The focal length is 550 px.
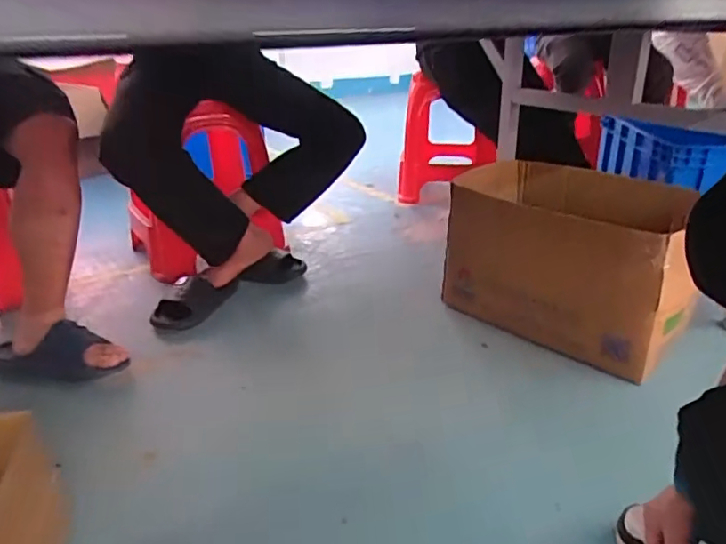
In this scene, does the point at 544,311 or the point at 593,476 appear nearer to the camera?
the point at 593,476

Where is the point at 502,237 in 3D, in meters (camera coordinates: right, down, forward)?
(0.285, -0.070, 1.120)

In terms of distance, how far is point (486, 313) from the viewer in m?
1.191

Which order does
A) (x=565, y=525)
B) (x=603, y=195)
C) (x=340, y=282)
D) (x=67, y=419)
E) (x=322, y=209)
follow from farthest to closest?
(x=322, y=209) > (x=340, y=282) > (x=603, y=195) > (x=67, y=419) > (x=565, y=525)

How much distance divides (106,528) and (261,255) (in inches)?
29.81

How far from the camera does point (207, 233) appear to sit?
128.9 centimetres

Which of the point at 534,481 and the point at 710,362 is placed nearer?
the point at 534,481

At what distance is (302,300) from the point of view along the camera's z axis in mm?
1400

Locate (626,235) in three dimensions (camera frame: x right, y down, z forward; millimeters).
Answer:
(468, -65, 958)

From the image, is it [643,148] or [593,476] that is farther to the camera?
[643,148]

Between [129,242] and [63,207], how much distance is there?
1.415 ft

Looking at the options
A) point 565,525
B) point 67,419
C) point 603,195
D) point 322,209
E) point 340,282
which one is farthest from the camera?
point 322,209

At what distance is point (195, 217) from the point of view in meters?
1.259

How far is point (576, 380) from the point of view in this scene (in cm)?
104.9

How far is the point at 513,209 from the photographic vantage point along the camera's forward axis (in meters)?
1.094

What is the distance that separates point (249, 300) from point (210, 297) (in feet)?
0.312

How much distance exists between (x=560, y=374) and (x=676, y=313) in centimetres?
23.8

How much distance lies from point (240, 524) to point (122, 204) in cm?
101.7

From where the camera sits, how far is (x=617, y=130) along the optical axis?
1.625 meters

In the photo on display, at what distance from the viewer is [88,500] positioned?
0.753 metres

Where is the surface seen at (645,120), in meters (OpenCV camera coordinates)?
(0.661, -0.355, 1.252)

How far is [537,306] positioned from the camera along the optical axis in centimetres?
111.4

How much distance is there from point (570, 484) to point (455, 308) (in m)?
0.484
